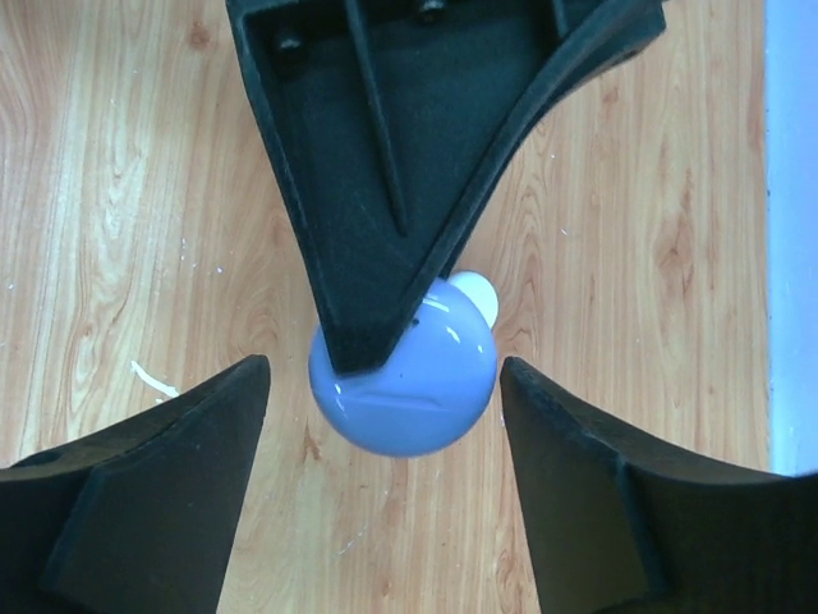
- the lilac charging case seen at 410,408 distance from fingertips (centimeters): 3
